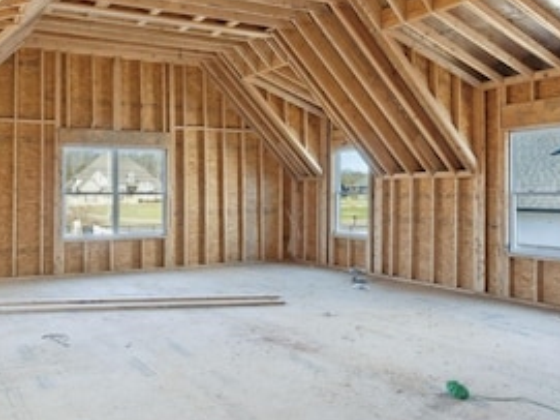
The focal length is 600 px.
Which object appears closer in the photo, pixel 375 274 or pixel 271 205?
pixel 375 274

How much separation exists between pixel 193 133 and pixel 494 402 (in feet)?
27.0

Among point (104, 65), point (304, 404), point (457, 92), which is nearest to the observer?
point (304, 404)

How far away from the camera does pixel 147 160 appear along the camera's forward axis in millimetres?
10946

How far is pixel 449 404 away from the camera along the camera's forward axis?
13.5 feet

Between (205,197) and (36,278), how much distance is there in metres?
3.53

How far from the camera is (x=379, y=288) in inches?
356

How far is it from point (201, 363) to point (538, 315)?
14.0 feet

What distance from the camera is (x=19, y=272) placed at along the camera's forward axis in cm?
952

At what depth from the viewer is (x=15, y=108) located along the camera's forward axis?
30.9 ft

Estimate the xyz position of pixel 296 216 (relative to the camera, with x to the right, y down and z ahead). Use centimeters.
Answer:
(28, 13, 1236)

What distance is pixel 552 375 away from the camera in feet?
16.0

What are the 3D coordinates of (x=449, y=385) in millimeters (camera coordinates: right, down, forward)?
(1158, 1227, 4298)

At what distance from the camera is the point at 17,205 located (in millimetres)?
9494

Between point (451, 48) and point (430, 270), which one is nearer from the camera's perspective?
point (451, 48)

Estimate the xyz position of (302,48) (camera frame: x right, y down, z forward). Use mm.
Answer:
(283, -2295, 8650)

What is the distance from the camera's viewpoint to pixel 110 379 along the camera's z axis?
4476 mm

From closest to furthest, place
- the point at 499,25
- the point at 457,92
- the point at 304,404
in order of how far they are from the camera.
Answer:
the point at 304,404 < the point at 499,25 < the point at 457,92

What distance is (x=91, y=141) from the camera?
10.1 m

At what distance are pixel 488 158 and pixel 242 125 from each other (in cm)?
500

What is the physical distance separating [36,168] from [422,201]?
6299 mm

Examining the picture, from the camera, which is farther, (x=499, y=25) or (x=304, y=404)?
(x=499, y=25)

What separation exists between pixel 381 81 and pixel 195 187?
4414 millimetres
